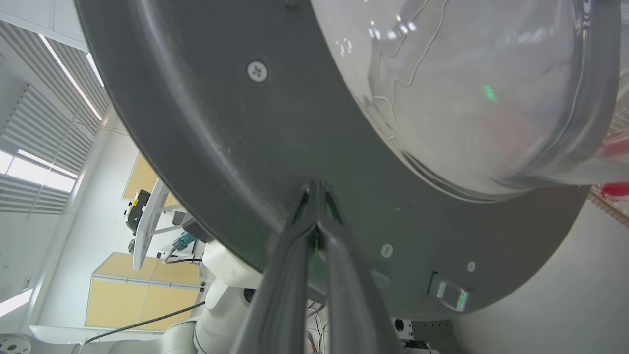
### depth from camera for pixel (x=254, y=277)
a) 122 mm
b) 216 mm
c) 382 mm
b

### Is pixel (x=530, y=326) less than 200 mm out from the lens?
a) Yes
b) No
b

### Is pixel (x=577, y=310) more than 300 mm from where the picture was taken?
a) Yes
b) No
a

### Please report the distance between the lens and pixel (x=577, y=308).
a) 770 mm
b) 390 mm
b

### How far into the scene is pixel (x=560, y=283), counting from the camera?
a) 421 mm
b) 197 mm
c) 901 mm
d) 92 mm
a

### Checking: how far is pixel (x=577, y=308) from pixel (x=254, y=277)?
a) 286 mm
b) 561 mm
b

